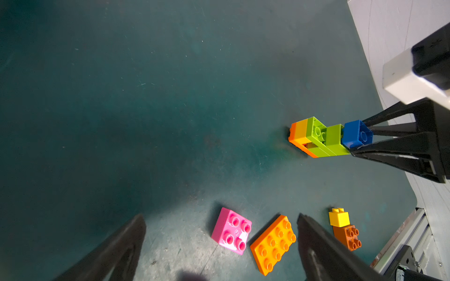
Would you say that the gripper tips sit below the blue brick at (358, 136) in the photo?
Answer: Yes.
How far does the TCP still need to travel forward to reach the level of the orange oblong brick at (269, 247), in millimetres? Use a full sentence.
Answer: The along-axis distance from the fingertips to the orange oblong brick at (269, 247) works out to 47 millimetres.
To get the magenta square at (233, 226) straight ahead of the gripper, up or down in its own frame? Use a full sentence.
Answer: In the tool frame, the vertical direction toward the magenta square at (233, 226) is down.
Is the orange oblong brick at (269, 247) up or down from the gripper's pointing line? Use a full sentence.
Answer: For pointing at the orange oblong brick at (269, 247), the required vertical shift in the gripper's frame is down.
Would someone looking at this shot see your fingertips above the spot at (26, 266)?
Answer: Yes.
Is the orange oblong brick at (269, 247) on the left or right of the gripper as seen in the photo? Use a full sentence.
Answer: In this image, the orange oblong brick at (269, 247) sits on the gripper's right.
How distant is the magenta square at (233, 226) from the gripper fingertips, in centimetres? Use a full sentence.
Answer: The distance from the fingertips to the magenta square at (233, 226) is 7.3 centimetres.
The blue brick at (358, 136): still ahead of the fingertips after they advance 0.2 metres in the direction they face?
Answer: no
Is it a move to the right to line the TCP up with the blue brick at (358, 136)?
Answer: yes
